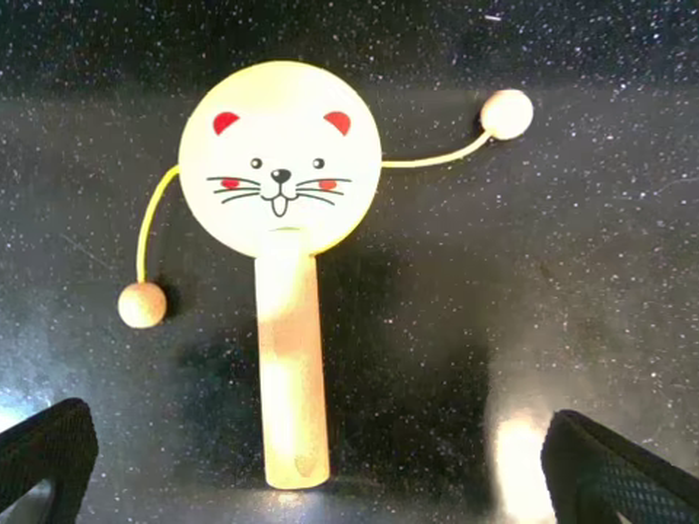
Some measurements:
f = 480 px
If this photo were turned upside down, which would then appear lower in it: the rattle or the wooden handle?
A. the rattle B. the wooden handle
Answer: A. the rattle
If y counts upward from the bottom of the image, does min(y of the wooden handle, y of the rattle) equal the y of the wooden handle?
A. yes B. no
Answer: A. yes
